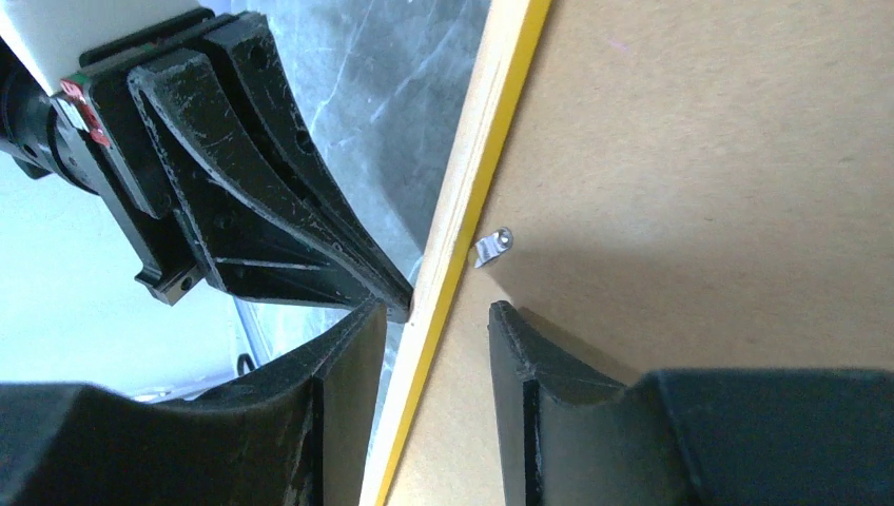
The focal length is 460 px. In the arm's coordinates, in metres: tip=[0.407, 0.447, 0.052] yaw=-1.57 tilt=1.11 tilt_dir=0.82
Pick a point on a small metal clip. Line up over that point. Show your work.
Small metal clip: at (494, 245)
Spot straight below the gripper: (497, 295)
Gap right in the picture ≈ 0.001 m
Gap up in the picture ≈ 0.019 m
Picture right, in the arm's axes = (cos(yaw), sin(yaw)) = (cos(-1.57), sin(-1.57)) = (0.001, -1.000)
Picture up, in the arm's axes = (-sin(yaw), cos(yaw)) = (1.000, 0.001)
Move = gap right * picture right + gap up * picture up = 0.001 * (0.001, -1.000) + 0.019 * (1.000, 0.001) = (0.019, -0.001) m
Goal = tip + move = (0.407, 0.447) + (0.019, -0.001) = (0.426, 0.446) m
Distance to move = sqrt(0.019^2 + (-0.001)^2) = 0.019 m
Already lined up (within 0.02 m)? 0.019 < 0.02, so yes
